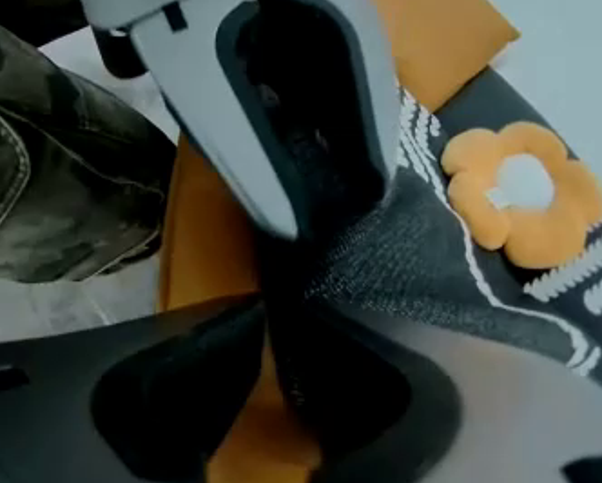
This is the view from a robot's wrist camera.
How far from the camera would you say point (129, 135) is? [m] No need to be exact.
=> 0.20 meters.
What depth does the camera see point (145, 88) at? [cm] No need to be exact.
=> 60 centimeters.
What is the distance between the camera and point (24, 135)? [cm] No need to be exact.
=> 12 centimeters.
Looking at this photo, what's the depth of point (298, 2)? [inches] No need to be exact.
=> 4 inches.
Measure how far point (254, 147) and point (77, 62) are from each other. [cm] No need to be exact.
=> 75 centimeters.
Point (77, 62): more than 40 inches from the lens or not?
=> No.
